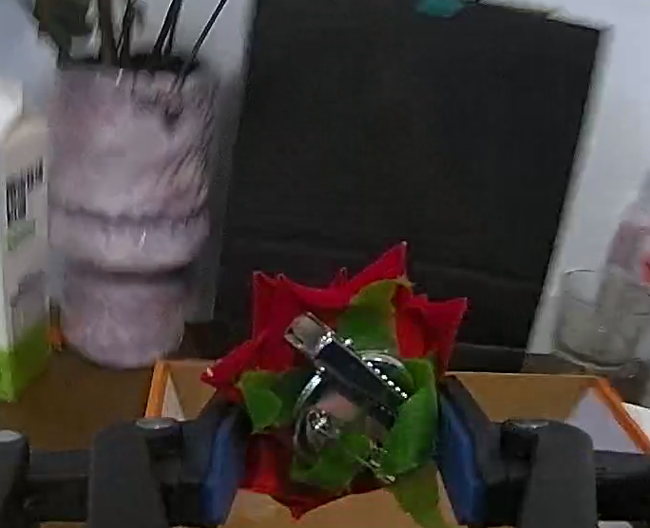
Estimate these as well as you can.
[request] What's the range from the camera to the surface at (521, 243)? A rough figure will do. Use a full sentence.
[reply] Looking through the camera, the surface at (521, 243) is about 21 in away.
[request] Less than 9 in between the lens and the surface at (179, 148)?
[reply] no
[request] camera to the surface at (143, 179) distance pls
A rough figure will do. Use a full sentence.
[reply] The camera is separated from the surface at (143, 179) by 19 in.
[request] What is the direct line distance between the surface at (219, 209) and the surface at (521, 243)? A rough figure will do. Use a full sentence.
[reply] The Euclidean distance from the surface at (219, 209) to the surface at (521, 243) measures 9 in.
[request] i need the depth for the surface at (219, 209)
A rough figure will do. Use a full sentence.
[reply] Looking through the camera, the surface at (219, 209) is about 22 in away.
[request] How distant is the surface at (179, 148) from the surface at (553, 241)? A rough figure will do. Use a full sentence.
[reply] The distance from the surface at (553, 241) to the surface at (179, 148) is 11 in.
[request] Is the surface at (395, 47) nearer than 29 in to the camera or not?
[reply] yes
[request] need distance the surface at (395, 47) to the surface at (143, 179)
A rough figure will do. Use a full sentence.
[reply] The surface at (395, 47) and the surface at (143, 179) are 8 in apart.
